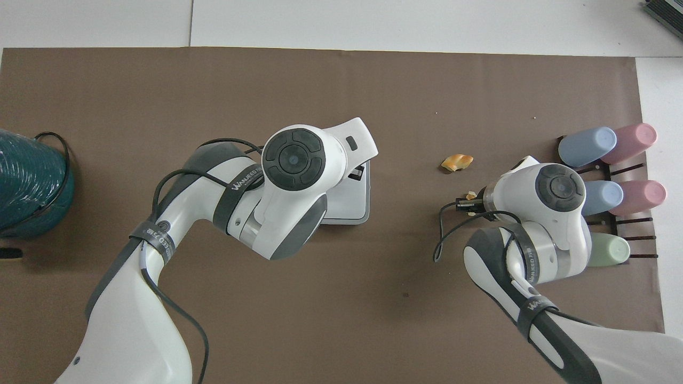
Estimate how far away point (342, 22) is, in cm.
94.2
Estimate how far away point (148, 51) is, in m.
0.930
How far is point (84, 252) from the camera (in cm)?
84.8
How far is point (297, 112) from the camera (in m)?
0.906
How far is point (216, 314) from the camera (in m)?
0.839
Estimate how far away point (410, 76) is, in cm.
92.6
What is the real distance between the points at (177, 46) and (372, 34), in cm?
49.6
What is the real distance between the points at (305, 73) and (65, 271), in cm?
73.4
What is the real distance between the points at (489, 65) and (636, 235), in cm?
52.8
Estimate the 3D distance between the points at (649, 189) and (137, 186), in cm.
112.8
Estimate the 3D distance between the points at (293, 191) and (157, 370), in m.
0.213
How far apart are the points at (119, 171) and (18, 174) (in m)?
0.196
